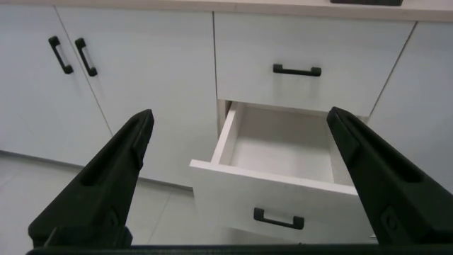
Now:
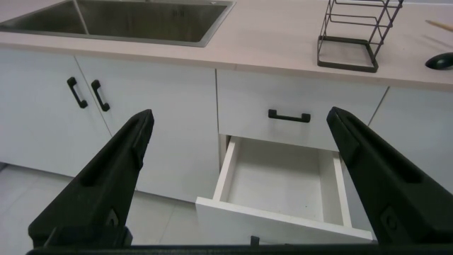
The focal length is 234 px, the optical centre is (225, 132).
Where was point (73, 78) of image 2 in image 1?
[55, 37]
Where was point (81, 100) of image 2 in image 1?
[65, 65]
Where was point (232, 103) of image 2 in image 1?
[232, 57]
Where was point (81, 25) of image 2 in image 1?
out of view
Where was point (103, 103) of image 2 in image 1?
[90, 67]
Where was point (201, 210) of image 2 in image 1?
[197, 173]
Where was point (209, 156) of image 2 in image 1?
[207, 128]
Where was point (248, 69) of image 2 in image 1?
[249, 8]
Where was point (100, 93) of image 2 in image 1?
[85, 55]
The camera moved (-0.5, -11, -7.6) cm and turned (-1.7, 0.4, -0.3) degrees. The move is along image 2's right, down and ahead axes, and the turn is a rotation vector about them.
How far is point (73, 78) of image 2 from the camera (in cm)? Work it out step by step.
Match in image 1: (55, 37)
Lens distortion: small
Corrected for the turn = (55, 37) rotated by (1.7, -0.4, 0.3) degrees = (51, 27)
Disparity in y = 27 - 78 = -51 px
Pixels from centre = 27 - 132 = -105 px
Depth = (focal length · move down - pixels from centre · move ahead) / disparity = (234 · (-11) - (-105) · (-7.6)) / (-51) = (-2574 - 798) / (-51) = -3372 / (-51) = 66.1 cm
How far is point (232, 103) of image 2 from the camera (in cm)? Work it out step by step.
Match in image 1: (232, 57)
Lens distortion: small
Corrected for the turn = (232, 57) rotated by (1.7, -0.4, 0.3) degrees = (231, 49)
Disparity in y = 49 - 103 = -54 px
Pixels from centre = 49 - 132 = -83 px
Depth = (focal length · move down - pixels from centre · move ahead) / disparity = (234 · (-11) - (-83) · (-7.6)) / (-54) = (-2574 - 630.8) / (-54) = -3204.8 / (-54) = 59.3 cm
